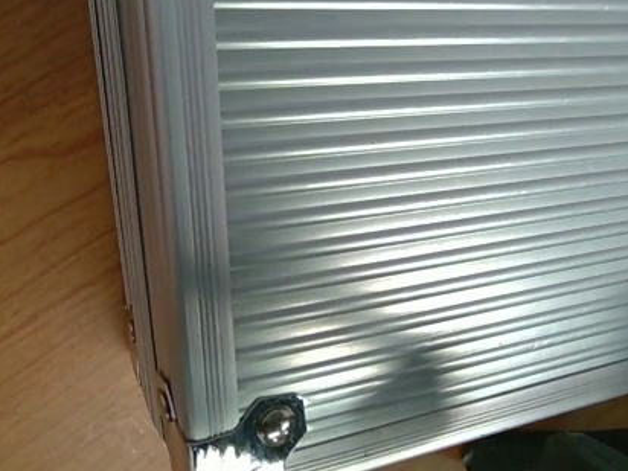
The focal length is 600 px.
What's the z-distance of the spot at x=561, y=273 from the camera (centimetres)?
Roughly 11.1 centimetres from the viewpoint.
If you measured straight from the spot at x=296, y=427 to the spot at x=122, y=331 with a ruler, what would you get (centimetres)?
That's roughly 6.6 centimetres.
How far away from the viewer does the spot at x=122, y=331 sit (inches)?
I'd say 5.6 inches.
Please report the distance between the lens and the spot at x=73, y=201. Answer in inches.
That's 5.2 inches.
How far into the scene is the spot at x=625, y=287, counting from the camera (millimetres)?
120 millimetres from the camera.
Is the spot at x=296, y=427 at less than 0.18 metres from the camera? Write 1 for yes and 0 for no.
1
